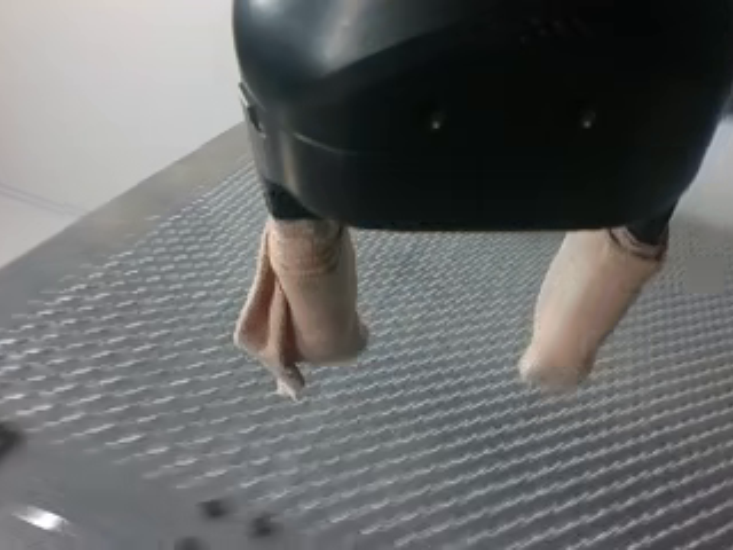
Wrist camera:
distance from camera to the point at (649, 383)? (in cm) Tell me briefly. The distance from the camera to the point at (649, 383) is 57.4 cm.
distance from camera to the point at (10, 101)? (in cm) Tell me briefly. The distance from the camera to the point at (10, 101) is 174.3 cm.
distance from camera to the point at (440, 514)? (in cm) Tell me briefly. The distance from the camera to the point at (440, 514) is 42.6 cm.
